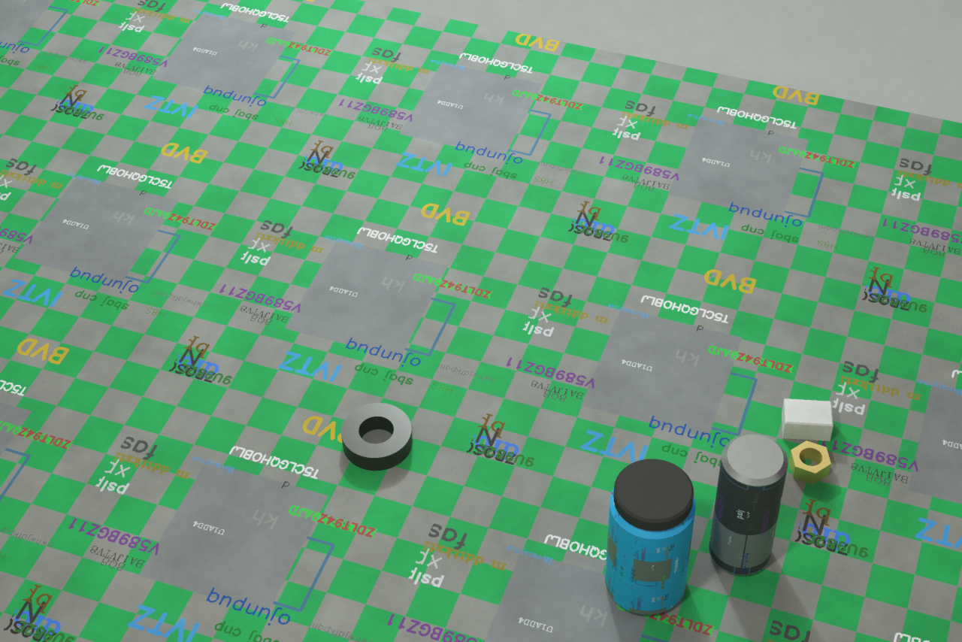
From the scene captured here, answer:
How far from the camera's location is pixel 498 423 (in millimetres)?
1518

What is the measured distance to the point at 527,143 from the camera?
178.0cm

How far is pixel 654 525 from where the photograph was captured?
4.197ft

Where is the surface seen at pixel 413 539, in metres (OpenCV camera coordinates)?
(-0.059, 0.190, 1.432)

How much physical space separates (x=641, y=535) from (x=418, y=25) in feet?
2.760

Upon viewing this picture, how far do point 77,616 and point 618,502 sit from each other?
18.54 inches

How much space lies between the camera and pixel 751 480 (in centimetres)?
130.3

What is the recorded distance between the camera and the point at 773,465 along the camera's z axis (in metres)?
1.311

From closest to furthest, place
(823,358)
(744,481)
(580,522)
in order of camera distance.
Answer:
(744,481) < (580,522) < (823,358)

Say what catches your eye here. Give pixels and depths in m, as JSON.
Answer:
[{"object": "can", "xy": [747, 503], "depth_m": 1.320}, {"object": "block", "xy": [807, 419], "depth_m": 1.482}]

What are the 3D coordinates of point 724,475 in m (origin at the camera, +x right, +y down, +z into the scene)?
(0.195, 0.124, 1.320)

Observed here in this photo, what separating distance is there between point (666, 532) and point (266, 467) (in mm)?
396

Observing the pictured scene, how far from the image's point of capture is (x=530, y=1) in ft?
10.281

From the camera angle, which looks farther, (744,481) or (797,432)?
(797,432)

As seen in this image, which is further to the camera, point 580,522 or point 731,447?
point 580,522

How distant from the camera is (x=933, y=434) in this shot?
1.499m

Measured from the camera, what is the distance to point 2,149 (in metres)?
1.792

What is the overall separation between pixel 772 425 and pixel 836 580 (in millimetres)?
173
